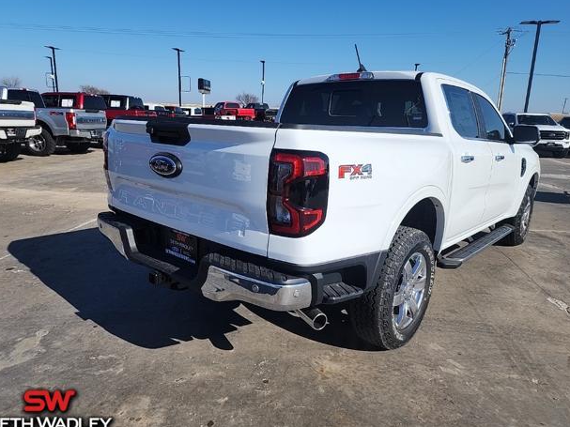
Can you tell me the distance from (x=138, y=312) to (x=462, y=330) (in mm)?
2662

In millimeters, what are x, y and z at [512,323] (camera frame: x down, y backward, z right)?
(918, -3633, 1897)

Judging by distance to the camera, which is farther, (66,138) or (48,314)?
(66,138)

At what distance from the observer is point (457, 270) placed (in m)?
4.90

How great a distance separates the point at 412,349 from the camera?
3169 mm

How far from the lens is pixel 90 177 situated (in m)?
10.5

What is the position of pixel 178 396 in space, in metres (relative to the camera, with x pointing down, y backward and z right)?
(1.08, -2.55, -0.63)

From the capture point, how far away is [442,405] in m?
2.55

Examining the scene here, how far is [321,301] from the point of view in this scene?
7.80 feet

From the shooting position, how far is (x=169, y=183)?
2.76m

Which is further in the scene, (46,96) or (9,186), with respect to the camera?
(46,96)

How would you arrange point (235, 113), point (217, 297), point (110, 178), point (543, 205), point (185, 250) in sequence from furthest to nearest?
1. point (235, 113)
2. point (543, 205)
3. point (110, 178)
4. point (185, 250)
5. point (217, 297)

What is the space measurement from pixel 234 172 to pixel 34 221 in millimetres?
5263

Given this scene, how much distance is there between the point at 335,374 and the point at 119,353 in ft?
4.92

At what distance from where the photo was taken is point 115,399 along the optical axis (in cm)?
252

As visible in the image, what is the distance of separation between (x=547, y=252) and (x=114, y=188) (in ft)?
17.4

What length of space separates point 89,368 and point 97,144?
18.6 m

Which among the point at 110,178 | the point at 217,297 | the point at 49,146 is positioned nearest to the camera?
the point at 217,297

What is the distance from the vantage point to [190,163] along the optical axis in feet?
8.50

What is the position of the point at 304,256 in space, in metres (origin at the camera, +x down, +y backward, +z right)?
(0.22, -2.24, 0.10)

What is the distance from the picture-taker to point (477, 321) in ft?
12.0

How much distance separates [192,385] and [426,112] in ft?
8.91
